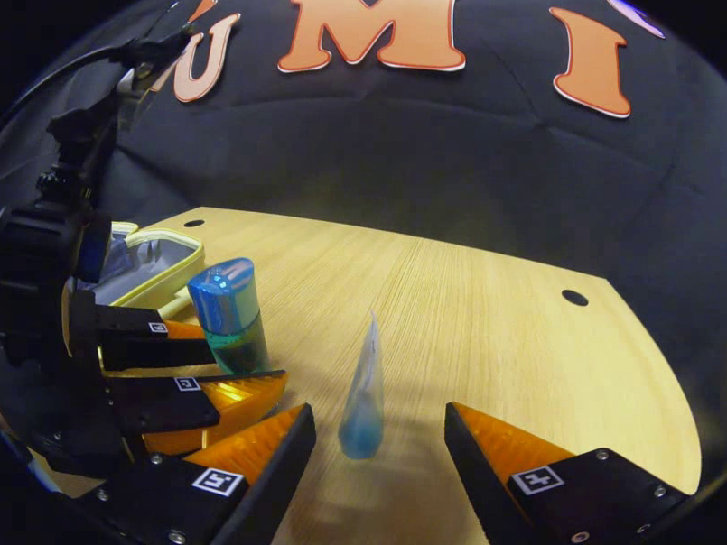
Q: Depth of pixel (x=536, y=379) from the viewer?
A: 23.7 cm
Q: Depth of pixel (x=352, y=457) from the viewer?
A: 17.1 cm
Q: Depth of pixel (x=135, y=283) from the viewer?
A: 35.0 cm
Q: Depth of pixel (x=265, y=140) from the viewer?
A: 53.1 cm
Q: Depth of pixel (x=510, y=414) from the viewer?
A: 20.2 cm
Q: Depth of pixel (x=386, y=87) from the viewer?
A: 39.9 cm
